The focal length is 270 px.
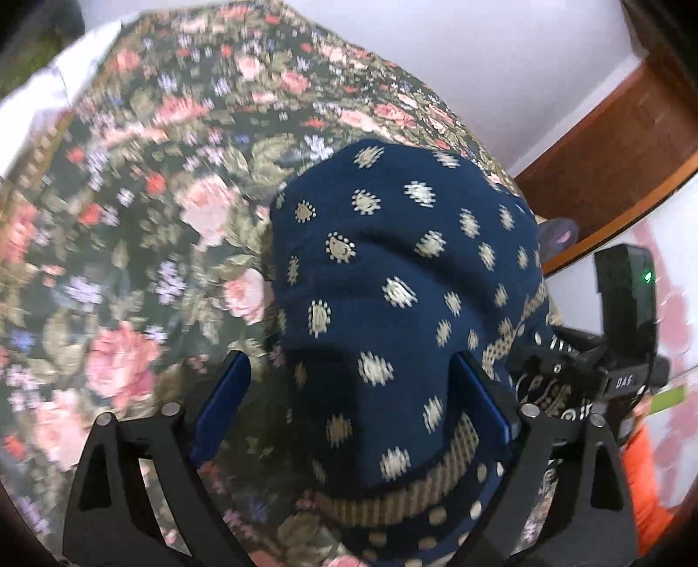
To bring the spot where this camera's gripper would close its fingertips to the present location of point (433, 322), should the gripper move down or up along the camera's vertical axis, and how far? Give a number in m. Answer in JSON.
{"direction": "up", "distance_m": 0.019}

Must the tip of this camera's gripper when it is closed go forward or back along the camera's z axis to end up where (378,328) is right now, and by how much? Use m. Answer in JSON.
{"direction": "back", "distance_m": 0.035}

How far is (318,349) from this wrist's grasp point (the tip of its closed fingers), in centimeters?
3.4

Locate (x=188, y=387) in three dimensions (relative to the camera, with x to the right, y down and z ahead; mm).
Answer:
(-106, 70, 143)

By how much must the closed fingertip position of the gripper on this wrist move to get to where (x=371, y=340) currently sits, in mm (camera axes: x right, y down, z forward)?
(8, -13, -36)

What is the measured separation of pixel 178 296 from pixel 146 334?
36 mm

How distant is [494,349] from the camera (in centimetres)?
12.9

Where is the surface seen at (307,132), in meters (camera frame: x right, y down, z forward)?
(-0.036, -0.127, 0.203)

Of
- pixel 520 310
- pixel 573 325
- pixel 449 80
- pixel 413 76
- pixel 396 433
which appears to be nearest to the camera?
pixel 396 433

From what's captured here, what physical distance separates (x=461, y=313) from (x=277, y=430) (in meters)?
0.13

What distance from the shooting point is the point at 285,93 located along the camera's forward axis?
286mm

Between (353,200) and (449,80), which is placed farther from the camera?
(449,80)

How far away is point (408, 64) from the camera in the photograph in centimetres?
101.4

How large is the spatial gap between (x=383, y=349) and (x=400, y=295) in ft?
0.07

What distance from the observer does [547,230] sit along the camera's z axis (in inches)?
54.28

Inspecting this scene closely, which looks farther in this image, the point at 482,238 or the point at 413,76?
the point at 413,76

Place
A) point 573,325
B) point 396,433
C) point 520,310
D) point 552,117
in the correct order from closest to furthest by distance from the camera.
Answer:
point 396,433
point 520,310
point 573,325
point 552,117

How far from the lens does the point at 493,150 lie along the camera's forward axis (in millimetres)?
1672

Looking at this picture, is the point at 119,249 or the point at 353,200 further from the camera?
the point at 119,249

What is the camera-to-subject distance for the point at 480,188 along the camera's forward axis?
0.377 ft

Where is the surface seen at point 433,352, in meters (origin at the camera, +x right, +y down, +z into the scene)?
(0.032, 0.027, 0.095)

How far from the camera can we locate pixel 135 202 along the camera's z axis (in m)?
0.14

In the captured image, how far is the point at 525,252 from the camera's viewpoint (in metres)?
0.13

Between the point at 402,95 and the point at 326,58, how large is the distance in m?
0.15

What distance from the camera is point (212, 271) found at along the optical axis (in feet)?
0.54

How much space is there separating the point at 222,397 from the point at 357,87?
438 millimetres

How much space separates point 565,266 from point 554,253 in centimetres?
33.9
